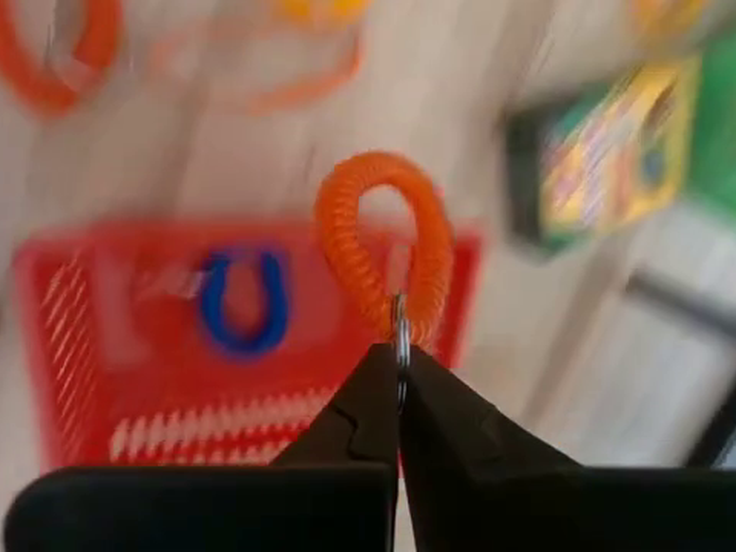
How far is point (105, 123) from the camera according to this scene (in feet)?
0.56

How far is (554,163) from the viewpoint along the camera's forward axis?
0.23 meters

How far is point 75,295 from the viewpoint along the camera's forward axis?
0.608 ft

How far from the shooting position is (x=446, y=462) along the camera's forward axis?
6.8 cm

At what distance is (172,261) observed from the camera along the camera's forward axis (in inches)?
7.79

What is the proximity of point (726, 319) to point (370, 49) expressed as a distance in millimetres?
390

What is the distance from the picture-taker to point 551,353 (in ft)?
1.09

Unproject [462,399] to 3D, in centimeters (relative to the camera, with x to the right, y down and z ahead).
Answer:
(1.5, 2.0, 7.9)

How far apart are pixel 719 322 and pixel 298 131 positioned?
0.40 meters

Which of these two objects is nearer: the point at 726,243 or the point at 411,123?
the point at 411,123

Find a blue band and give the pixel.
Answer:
[244,299]

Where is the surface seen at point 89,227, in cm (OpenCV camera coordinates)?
(-10.3, -1.8, 18.1)

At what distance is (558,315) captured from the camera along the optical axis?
1.052 ft

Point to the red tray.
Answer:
[83,382]

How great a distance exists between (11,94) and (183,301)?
9.3 centimetres

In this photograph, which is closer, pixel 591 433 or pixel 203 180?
pixel 203 180

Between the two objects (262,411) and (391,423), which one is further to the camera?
(262,411)

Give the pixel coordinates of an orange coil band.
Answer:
(382, 238)

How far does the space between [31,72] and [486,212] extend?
202 millimetres

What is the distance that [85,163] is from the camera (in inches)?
6.81
